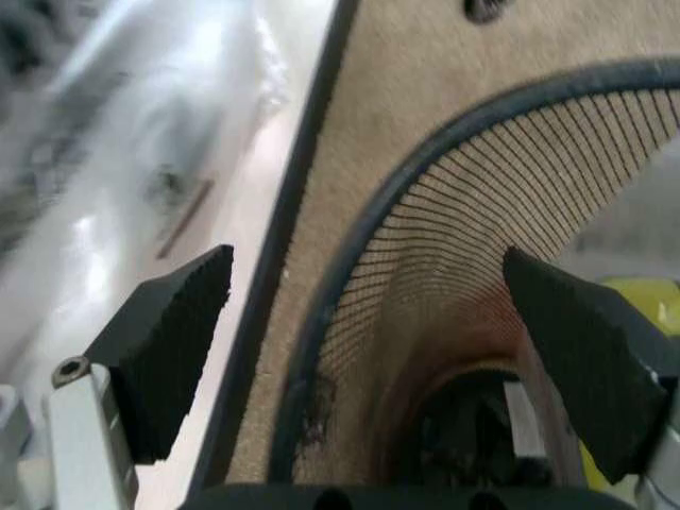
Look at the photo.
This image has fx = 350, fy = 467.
pixel (557,38) depth estimate: 17.1in
pixel (404,128) depth estimate: 17.1in
pixel (108,282) depth estimate: 5.9in
pixel (566,58) depth estimate: 16.7in
pixel (150,247) depth estimate: 6.5in
pixel (243,206) depth estimate: 12.8in
distance from camera to pixel (420,43): 18.5in
